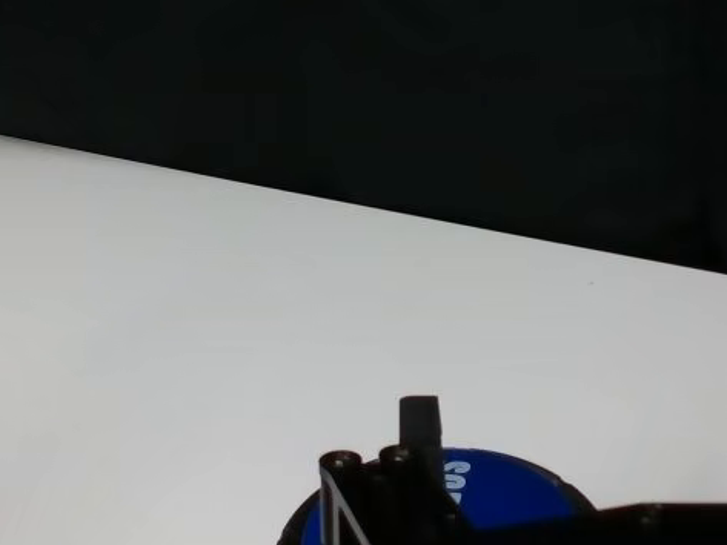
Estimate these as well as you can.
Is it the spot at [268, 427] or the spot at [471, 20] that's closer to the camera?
spot at [268, 427]
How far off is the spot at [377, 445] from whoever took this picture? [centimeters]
30.4
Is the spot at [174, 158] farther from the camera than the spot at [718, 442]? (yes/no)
Yes.
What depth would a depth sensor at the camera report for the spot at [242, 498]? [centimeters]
28.5
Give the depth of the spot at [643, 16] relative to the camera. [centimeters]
38.3
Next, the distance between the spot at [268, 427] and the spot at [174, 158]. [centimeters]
32.0
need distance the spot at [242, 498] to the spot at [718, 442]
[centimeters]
14.8
